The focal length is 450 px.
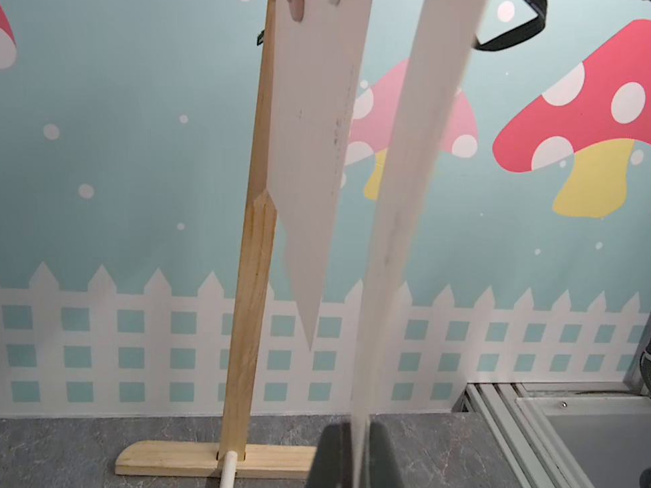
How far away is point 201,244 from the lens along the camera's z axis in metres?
0.529

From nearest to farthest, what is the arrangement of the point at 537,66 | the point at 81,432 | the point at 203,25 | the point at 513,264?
the point at 203,25
the point at 537,66
the point at 81,432
the point at 513,264

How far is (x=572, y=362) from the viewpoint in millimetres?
675

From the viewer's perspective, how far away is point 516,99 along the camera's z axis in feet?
1.635

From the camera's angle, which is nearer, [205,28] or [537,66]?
[205,28]

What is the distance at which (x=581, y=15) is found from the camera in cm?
46.7

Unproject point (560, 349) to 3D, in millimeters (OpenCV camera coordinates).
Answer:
(350, 143, 661)

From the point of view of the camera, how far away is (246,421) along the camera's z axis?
0.477m

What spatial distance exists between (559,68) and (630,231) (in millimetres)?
252

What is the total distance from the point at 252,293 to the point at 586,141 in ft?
1.444

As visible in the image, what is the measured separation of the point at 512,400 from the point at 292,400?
12.23 inches

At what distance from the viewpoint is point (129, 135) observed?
470 millimetres

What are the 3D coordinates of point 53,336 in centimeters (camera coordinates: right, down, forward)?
(-31.6, 9.8, 55.5)

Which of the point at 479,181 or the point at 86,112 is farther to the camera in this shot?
the point at 479,181

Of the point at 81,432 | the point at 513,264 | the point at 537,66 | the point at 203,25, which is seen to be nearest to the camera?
the point at 203,25

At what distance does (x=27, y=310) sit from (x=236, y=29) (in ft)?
1.250

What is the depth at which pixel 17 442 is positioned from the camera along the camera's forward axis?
508 millimetres

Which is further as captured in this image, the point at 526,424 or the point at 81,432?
the point at 526,424

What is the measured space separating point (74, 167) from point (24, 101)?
74 millimetres

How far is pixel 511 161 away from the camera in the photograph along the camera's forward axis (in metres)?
0.529

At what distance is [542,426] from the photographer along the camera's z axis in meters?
0.601

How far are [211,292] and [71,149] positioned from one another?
0.210 m

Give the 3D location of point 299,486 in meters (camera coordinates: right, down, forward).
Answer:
(-0.025, 0.236, 0.499)
